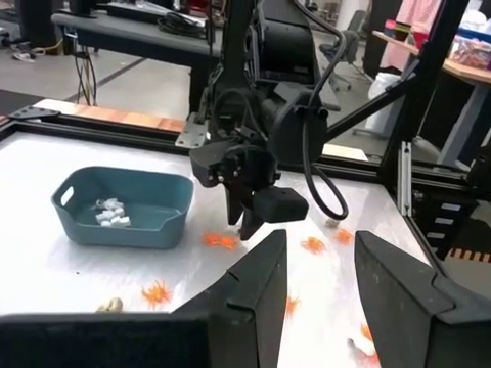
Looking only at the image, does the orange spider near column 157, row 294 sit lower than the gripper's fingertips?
Yes.
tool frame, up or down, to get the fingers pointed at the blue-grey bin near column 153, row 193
Down.
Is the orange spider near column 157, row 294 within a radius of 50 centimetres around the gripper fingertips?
Yes.
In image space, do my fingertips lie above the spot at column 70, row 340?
Yes.
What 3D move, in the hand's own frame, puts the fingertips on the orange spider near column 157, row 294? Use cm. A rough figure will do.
Left: 16 centimetres, down: 18 centimetres, forward: 21 centimetres.
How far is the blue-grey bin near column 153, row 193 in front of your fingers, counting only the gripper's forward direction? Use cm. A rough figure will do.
Approx. 35 centimetres.
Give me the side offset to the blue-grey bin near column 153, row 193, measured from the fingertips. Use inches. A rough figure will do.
Left: 8 inches.
